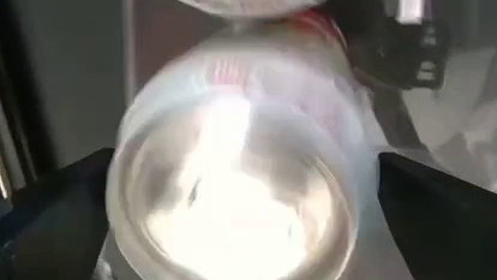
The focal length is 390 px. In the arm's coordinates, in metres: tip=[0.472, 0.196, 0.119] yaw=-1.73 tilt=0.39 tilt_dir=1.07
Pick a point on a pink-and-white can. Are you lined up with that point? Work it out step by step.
Pink-and-white can: at (235, 200)
Going straight down, the gripper lands at: (250, 169)
Gap right in the picture ≈ 0.004 m
Gap up in the picture ≈ 0.005 m (measured parallel to the ground, though from here the point appears below the landing spot)
Picture right, in the arm's axes = (cos(yaw), sin(yaw)) = (cos(-1.73), sin(-1.73)) = (-0.159, -0.987)
Picture up, in the arm's axes = (-sin(yaw), cos(yaw)) = (0.987, -0.159)
Move = gap right × picture right + gap up × picture up = 0.004 × (-0.159, -0.987) + 0.005 × (0.987, -0.159) = (0.004, -0.005) m
New position = tip + move = (0.472, 0.196) + (0.004, -0.005) = (0.476, 0.191) m
Distance to move = √(0.004² + (-0.005)²) = 0.006 m
Lined up (within 0.02 m)? 0.006 < 0.02, so yes
